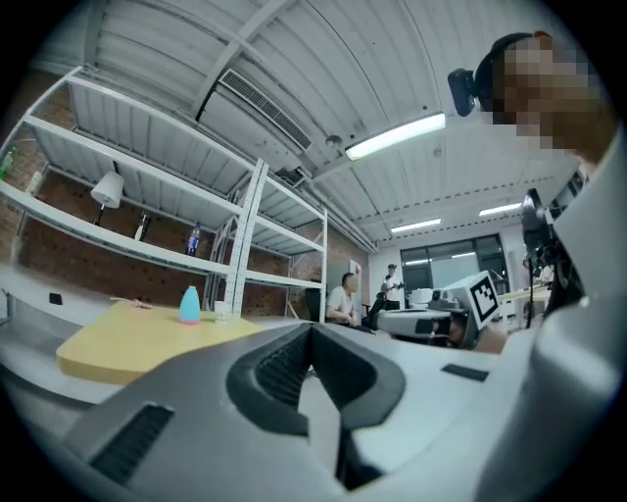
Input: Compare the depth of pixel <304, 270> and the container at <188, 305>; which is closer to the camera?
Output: the container at <188, 305>
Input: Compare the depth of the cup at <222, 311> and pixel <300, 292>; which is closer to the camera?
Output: the cup at <222, 311>
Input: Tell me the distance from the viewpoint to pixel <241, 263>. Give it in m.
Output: 0.929 metres
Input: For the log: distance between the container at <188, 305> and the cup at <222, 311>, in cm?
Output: 15.8 centimetres
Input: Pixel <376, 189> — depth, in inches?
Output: 105.5 inches
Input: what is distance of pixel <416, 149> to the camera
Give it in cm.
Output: 168.5 centimetres
